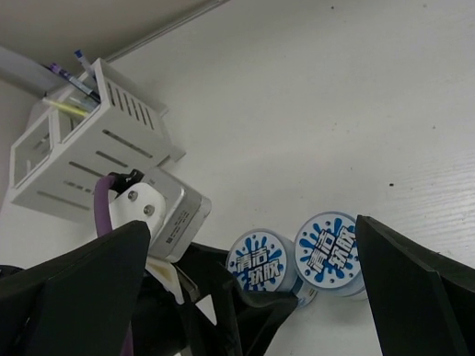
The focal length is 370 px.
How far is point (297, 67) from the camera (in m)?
0.46
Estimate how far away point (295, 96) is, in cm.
45.0
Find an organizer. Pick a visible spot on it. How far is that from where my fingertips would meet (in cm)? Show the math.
Where the fingertips would meet: at (251, 226), depth ≈ 14.9 cm
Organizer: at (64, 153), depth ≈ 43.5 cm
Ahead = object depth − fingertip depth = 43.5 − 14.9 = 28.6 cm
Right of the fingertips ≈ -23.5 cm
Down from the fingertips ≈ -5.0 cm
Distance = √(ahead² + right² + down²) = √(28.6² + (-23.5)² + (-5.0)²) = 37.4 cm
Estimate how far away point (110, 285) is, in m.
0.11
